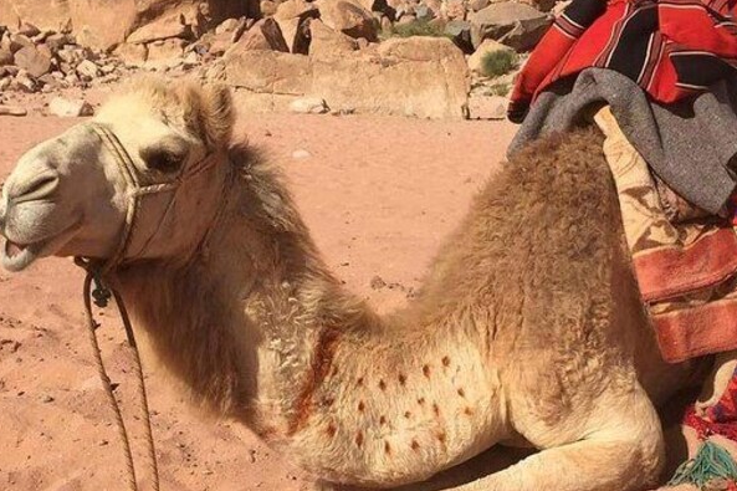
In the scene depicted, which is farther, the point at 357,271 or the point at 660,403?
the point at 357,271

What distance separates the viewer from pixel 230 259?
9.05ft

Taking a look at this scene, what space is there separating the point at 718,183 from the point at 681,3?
0.68 m

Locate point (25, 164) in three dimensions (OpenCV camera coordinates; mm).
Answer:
(-753, -178, 2319)

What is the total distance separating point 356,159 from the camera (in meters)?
10.5

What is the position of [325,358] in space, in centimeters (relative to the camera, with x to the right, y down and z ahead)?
(-12, 31, 285)

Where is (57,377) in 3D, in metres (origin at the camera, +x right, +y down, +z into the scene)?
(-1.37, 0.58, 4.65)

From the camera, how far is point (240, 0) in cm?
2174

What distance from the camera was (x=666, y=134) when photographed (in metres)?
3.29

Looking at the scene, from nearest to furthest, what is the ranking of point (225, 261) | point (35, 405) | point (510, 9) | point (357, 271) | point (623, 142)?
point (225, 261) < point (623, 142) < point (35, 405) < point (357, 271) < point (510, 9)

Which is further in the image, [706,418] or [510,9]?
[510,9]

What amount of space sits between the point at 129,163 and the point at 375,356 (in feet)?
2.90

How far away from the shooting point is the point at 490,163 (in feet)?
32.6

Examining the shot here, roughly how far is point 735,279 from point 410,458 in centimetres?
128

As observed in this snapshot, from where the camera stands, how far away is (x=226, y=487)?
3.66 meters

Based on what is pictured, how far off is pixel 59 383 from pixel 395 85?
9.63 m

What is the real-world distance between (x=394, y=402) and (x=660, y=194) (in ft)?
3.58

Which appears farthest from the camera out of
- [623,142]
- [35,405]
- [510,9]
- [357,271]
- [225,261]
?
[510,9]

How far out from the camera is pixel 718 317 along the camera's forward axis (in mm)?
3293

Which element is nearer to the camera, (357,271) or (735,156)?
(735,156)

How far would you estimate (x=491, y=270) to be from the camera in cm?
303

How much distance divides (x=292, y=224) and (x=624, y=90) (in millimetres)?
1182

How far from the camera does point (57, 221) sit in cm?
234
